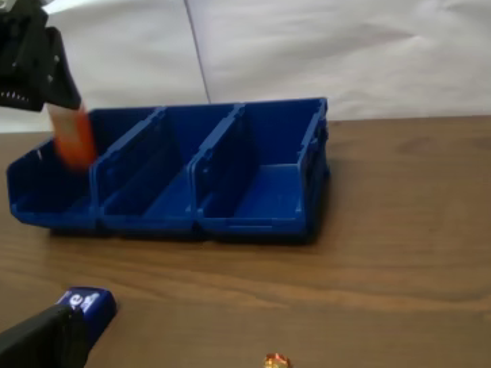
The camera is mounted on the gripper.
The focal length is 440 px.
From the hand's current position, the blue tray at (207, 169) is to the left.
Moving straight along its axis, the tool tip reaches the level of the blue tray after twenty-eight centimetres.
